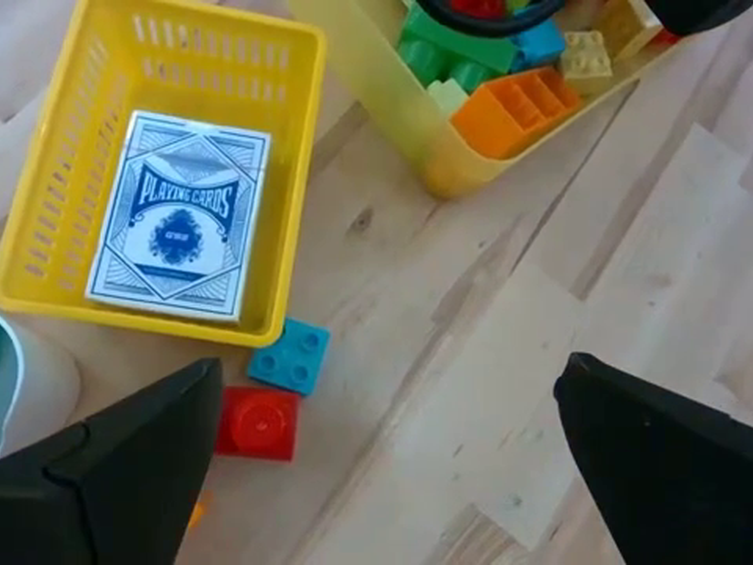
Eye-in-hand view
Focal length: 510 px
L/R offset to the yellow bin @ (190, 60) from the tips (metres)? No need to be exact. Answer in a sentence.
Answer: The left/right gap between the gripper fingers and the yellow bin @ (190, 60) measures 0.09 metres to the left.
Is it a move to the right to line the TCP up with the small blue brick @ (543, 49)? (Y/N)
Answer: Y
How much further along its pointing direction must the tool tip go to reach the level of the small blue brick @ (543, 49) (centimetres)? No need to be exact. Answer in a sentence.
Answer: Projected onto the approach axis, the distance from the fingertips to the small blue brick @ (543, 49) comes to 21 centimetres.
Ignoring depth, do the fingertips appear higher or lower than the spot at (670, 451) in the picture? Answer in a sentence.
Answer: In the picture, the fingertips appear higher than the spot at (670, 451).
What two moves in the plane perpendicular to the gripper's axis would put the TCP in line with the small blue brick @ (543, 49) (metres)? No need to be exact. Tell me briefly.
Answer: You'd move 0.10 metres to the right and 0.08 metres up.
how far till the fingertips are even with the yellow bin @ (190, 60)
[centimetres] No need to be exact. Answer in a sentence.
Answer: The along-axis distance from the fingertips to the yellow bin @ (190, 60) works out to 19 centimetres.
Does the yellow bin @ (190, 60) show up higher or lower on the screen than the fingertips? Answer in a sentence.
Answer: In the camera image, the yellow bin @ (190, 60) appears higher than the fingertips.
